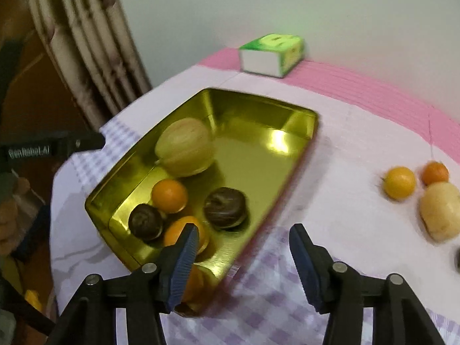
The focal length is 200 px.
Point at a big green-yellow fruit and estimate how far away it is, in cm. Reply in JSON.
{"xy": [185, 151], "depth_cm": 19.2}
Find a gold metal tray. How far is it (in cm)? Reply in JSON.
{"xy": [298, 116], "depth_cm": 22.7}
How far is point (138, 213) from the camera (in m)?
0.185
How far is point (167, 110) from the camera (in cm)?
34.1
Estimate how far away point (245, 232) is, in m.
0.187
